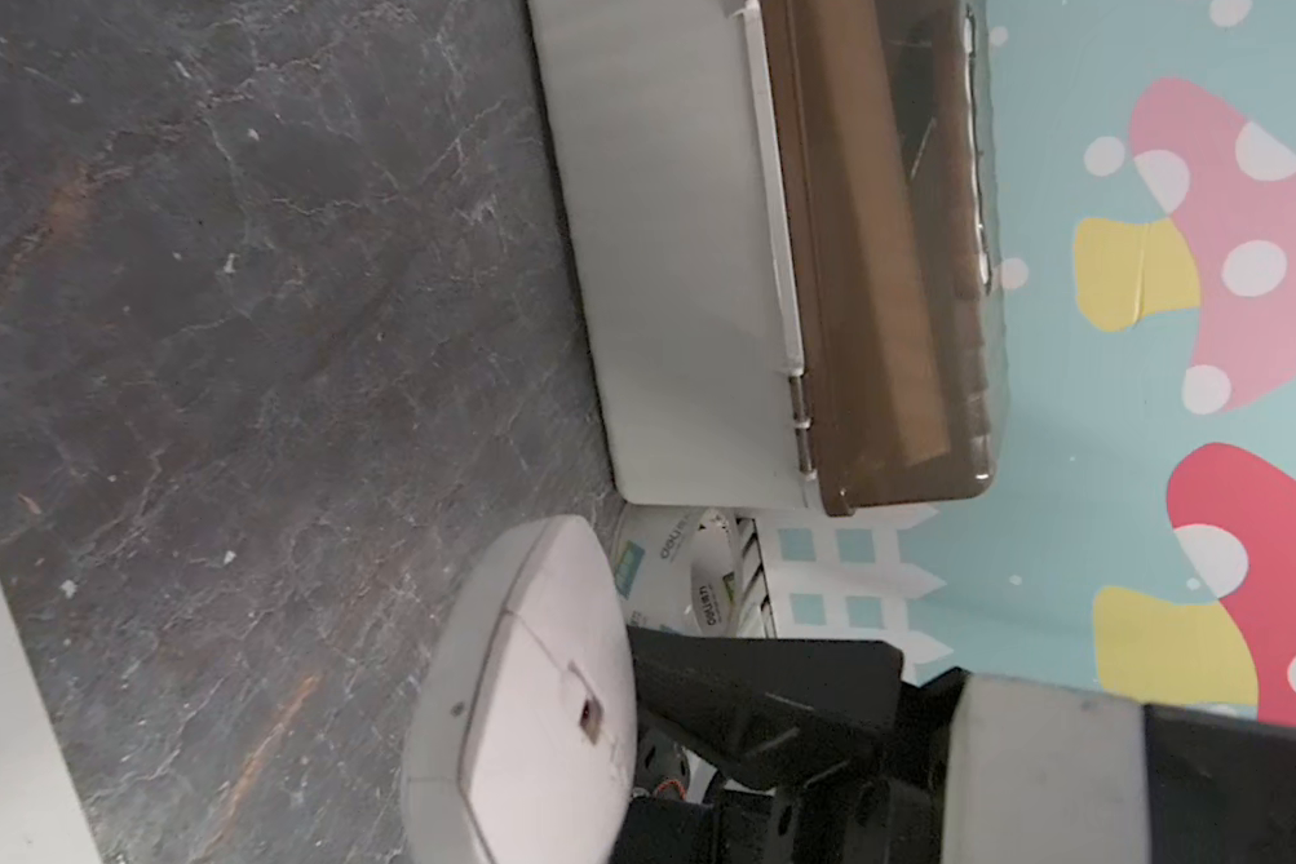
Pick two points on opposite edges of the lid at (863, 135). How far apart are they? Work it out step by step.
True size ≈ 10.1 cm
Edge pixels: (778, 146), (990, 121)
Size in the image = sqrt((990 - 778)^2 + (146 - 121)^2) = 213 px
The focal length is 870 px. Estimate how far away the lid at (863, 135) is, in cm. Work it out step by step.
Distance = focal length * true size / size in the image = 870 * 10.1 / 213 = 41.3 cm
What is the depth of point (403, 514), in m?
0.373
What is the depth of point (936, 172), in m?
0.411
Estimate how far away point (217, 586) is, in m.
0.293
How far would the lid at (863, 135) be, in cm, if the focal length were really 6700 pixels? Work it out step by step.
Distance = focal length * true size / size in the image = 6700 * 10.1 / 213 = 317.7 cm
